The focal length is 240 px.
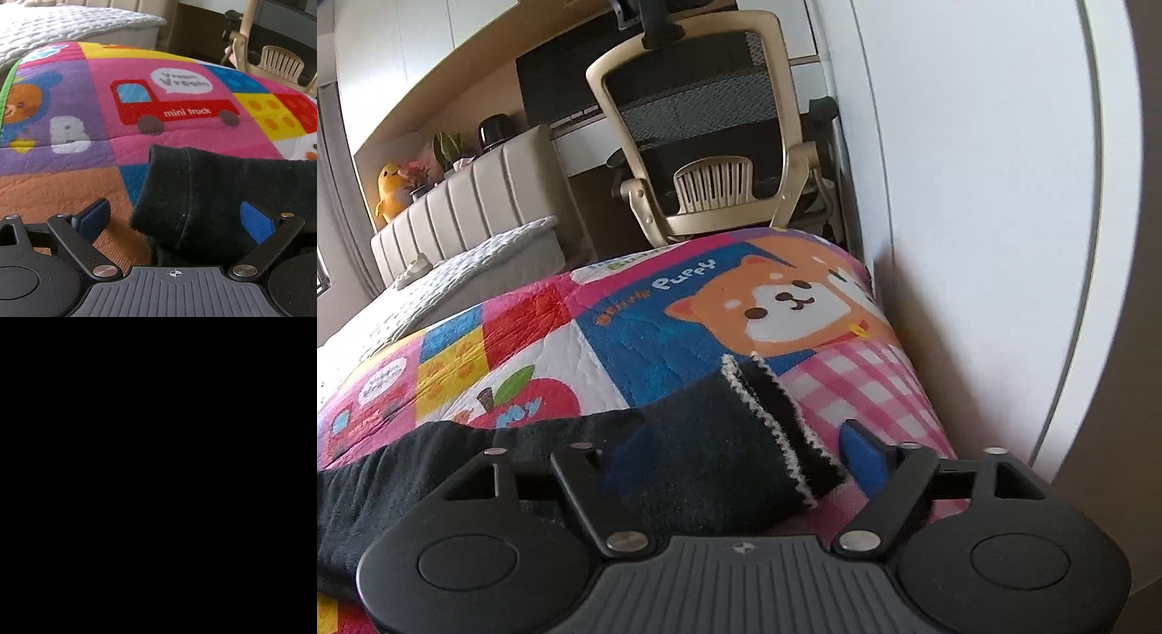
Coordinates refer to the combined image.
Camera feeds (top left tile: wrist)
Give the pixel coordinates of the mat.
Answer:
(174,112)

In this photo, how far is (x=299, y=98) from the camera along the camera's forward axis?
37.7 centimetres

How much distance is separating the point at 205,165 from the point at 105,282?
11.5 centimetres

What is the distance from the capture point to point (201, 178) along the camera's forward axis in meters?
0.16

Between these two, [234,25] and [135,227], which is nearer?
[135,227]

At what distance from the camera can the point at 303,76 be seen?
84.7cm

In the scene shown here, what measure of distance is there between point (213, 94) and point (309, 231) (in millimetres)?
246

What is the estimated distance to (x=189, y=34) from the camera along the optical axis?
143.9 cm

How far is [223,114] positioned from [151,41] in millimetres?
971

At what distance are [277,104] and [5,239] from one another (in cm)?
37.2

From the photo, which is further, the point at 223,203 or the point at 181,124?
the point at 181,124

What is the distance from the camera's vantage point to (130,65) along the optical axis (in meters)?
0.29

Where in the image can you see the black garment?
[253,198]

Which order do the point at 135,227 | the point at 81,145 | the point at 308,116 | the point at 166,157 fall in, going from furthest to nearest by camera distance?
the point at 308,116
the point at 81,145
the point at 166,157
the point at 135,227

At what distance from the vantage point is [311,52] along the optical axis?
789 mm

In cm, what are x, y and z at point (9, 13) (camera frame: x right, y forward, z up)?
(-75.2, 83.8, 69.2)

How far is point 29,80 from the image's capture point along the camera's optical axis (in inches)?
9.38

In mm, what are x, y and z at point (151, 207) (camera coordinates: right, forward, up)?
(-4, 146, -30)

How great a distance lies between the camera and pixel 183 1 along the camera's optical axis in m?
1.09
